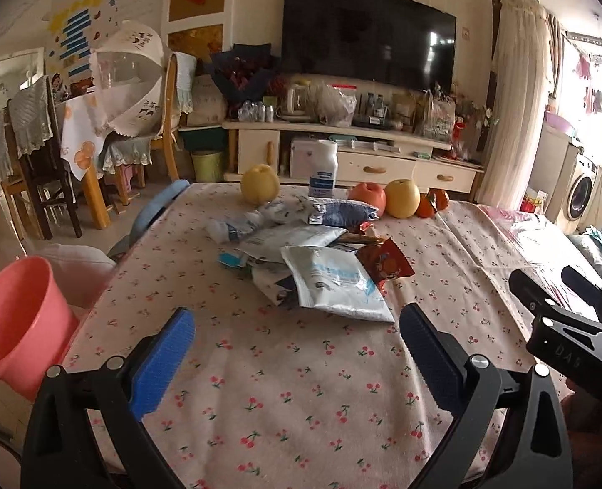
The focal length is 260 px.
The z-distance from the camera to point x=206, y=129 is 53.6 in.
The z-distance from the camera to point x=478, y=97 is 53.7 in.
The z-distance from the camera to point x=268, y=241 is 12.3 in.
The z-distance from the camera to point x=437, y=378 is 2.8 in.
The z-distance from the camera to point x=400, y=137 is 53.9 in.
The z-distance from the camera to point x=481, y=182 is 59.1 in.
